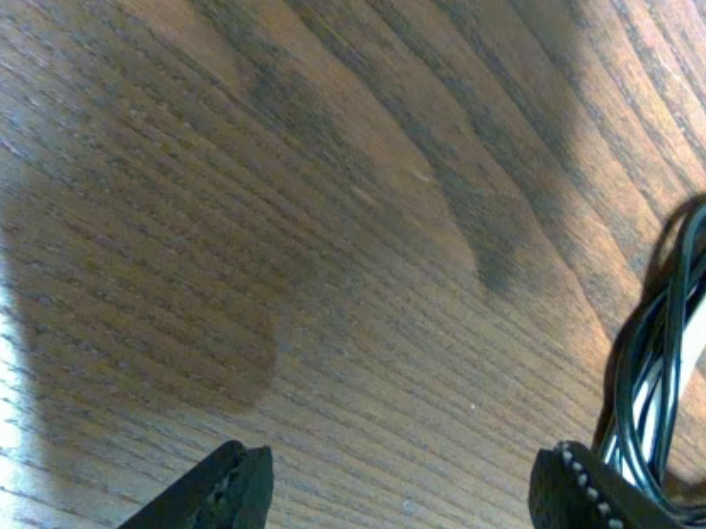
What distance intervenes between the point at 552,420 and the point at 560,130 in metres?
0.07

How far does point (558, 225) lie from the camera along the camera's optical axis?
12.7cm

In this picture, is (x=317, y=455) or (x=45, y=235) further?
(x=317, y=455)

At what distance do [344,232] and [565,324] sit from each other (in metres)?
0.07

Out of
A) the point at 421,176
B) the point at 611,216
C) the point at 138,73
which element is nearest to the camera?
the point at 138,73

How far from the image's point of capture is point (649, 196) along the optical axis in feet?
0.44

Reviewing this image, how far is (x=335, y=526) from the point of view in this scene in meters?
0.12

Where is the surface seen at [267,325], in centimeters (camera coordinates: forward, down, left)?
(10.8, 1.2, 1.6)

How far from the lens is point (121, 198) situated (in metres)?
0.09

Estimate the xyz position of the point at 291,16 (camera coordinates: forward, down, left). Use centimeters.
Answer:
(9.6, -4.2, 1.0)

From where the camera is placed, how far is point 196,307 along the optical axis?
4.03 inches

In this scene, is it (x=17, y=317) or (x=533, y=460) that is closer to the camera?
(x=17, y=317)

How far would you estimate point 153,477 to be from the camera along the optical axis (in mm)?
107

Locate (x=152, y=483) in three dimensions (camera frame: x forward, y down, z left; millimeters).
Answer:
(107, 42, 38)

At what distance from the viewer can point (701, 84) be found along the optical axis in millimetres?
133

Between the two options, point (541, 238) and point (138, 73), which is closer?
point (138, 73)

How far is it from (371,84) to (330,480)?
0.08 m

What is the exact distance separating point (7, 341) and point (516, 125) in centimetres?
10.3

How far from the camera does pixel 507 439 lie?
0.14 meters

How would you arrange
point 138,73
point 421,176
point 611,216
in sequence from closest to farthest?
point 138,73 → point 421,176 → point 611,216

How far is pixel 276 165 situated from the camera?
0.10 meters

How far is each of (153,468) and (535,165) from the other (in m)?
0.10

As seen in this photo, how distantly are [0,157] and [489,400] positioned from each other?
10.9 centimetres
